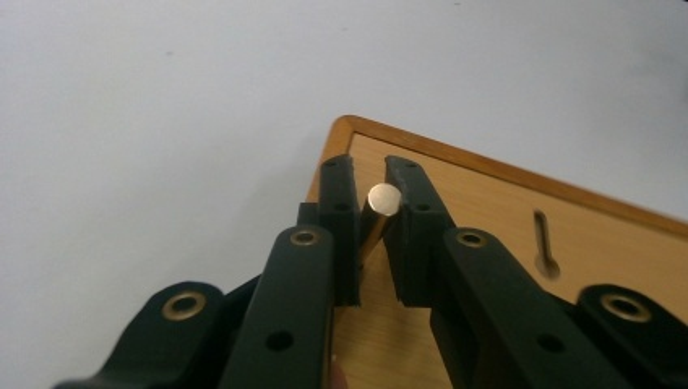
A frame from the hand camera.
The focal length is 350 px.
### Report the depth value at the spot at pixel (271, 94). I need it in cm. A rough figure will do. Write numbers in words.
Twenty centimetres.

### How far off is the small round wooden peg from whoever took this picture? I need it in cm. A rough figure will do. Write numbers in words.
Nine centimetres.

